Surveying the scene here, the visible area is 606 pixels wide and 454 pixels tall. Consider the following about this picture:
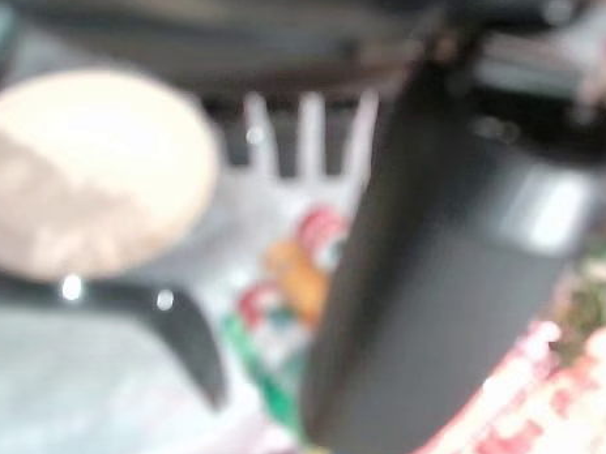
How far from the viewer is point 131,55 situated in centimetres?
6.8

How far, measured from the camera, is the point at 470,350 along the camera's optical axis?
6.5 centimetres

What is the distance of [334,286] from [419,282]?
0.99 inches

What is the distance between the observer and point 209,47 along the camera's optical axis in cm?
6.4

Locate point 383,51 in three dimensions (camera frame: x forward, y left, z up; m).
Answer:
(0.065, -0.013, 0.030)

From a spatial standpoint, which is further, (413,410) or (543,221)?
(413,410)

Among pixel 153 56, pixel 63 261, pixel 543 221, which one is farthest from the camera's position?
pixel 63 261

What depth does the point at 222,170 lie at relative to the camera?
384mm

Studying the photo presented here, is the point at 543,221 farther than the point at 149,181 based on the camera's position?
No

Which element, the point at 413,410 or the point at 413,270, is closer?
the point at 413,270

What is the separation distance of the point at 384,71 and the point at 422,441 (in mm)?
87

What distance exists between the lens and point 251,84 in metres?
0.078

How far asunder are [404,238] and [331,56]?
3.5 centimetres

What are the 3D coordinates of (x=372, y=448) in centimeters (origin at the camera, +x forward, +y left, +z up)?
(10.4, -1.8, -5.7)

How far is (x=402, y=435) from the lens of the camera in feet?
0.306

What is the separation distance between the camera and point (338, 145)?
0.138 meters

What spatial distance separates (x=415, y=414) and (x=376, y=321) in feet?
0.089

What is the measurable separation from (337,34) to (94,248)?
33.6 centimetres

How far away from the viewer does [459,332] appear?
0.063 metres

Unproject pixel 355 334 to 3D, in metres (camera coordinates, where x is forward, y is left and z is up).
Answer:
(0.080, -0.011, -0.022)

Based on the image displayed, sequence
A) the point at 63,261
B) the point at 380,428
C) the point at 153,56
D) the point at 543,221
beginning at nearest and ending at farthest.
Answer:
the point at 543,221 → the point at 153,56 → the point at 380,428 → the point at 63,261

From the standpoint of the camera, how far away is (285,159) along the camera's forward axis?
0.161 m

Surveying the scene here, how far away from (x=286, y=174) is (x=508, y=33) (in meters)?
0.124
